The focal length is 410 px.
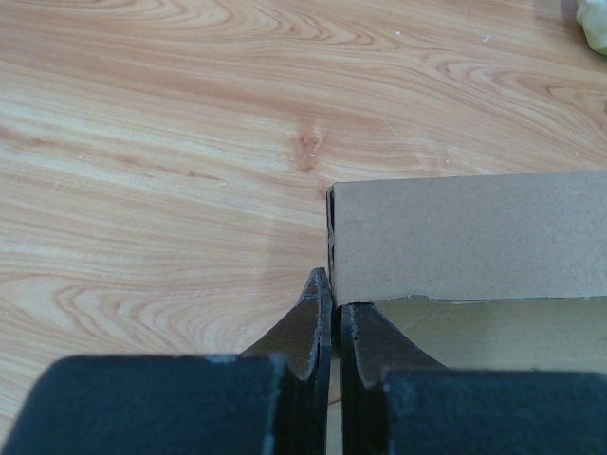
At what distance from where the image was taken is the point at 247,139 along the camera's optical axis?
0.826 feet

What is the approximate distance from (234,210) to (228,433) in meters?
0.206

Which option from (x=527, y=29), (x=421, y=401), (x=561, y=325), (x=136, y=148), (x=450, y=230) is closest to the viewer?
(x=421, y=401)

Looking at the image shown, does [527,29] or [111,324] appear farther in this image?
[527,29]

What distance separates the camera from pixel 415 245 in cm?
11.9

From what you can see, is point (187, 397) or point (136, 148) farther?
point (136, 148)

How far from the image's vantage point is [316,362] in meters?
0.074

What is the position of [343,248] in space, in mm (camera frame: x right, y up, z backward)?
(12, -6, -122)

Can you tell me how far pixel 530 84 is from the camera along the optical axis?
0.267m

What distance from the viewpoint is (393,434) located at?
0.099 feet

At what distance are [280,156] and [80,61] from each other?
0.488 ft

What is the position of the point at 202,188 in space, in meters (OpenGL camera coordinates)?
(-0.057, 0.022, -0.239)

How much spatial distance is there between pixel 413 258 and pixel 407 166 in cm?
13.8

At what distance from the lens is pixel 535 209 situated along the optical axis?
122 millimetres

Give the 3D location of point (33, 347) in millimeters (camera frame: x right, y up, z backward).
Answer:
(-128, -58, -206)

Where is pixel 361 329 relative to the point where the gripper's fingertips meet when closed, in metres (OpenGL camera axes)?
(0.001, -0.004, 0.058)

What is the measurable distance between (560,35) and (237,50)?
0.769ft

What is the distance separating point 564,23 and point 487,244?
0.901 ft

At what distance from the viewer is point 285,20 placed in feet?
0.954

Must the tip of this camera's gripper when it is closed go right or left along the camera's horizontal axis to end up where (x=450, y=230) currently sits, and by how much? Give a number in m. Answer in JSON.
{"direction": "right", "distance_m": 0.032}

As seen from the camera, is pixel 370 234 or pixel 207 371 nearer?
pixel 207 371

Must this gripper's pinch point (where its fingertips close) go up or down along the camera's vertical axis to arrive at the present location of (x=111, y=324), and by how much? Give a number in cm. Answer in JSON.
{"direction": "down", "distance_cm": 2.9}

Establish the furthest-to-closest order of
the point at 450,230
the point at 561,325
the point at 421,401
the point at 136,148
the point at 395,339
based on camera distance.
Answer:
the point at 136,148
the point at 561,325
the point at 450,230
the point at 395,339
the point at 421,401

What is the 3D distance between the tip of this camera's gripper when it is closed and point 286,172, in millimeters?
109

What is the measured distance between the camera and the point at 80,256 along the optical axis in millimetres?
224

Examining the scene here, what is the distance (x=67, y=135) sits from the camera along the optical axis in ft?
0.834

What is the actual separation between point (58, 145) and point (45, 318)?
102 millimetres
